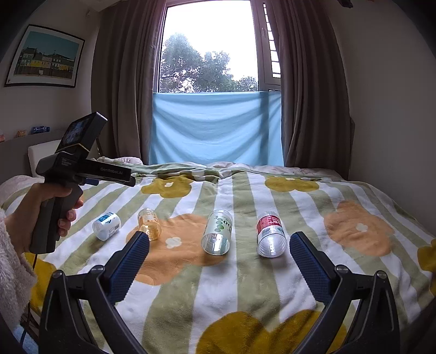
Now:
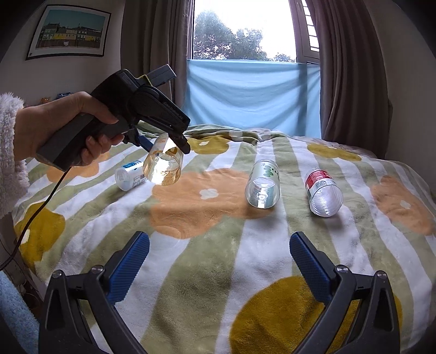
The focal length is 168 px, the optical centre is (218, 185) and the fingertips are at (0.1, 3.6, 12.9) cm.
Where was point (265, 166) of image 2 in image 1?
[217, 220]
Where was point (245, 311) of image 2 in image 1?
[205, 336]
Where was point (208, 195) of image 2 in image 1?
[173, 244]
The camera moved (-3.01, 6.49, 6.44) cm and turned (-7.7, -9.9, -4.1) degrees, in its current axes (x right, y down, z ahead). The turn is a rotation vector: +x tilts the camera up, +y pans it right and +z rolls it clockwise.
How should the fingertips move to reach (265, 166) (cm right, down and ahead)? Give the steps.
In image 1: (217, 220)
Lens distortion: small
Corrected for the turn = (217, 220) rotated by (7.7, 9.9, 4.1) degrees = (244, 198)
Shift in y = 198 - 166 = 32 px
Pixels from centre = 198 - 185 = 13 px
Depth = (focal length * move down - pixels from centre * move ahead) / shift = (168 * 6.49 - 13 * 6.44) / 32 = (1090.32 - 83.72) / 32 = 1006.6 / 32 = 31.5 cm
Right of the camera: about 9.0 cm
Down from the camera: about -3.7 cm
Offset = (right, down, depth) - fingertips = (9.0, -3.7, 31.5) - (0.1, 3.6, 12.9) = (8.9, -7.3, 18.6) cm
Would closing now pinch that exact spot? no
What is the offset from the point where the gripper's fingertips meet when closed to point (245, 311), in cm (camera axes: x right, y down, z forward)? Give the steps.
In image 1: (205, 336)
Lens distortion: too large to triangulate
Estimated depth: about 13.2 cm
Right of the camera: about 2.8 cm
Down from the camera: about 12.7 cm
Offset = (right, down, depth) - fingertips = (2.8, 12.7, 13.2) - (0.1, 3.6, 12.9) = (2.7, 9.1, 0.3) cm
Would closing now pinch that exact spot? no
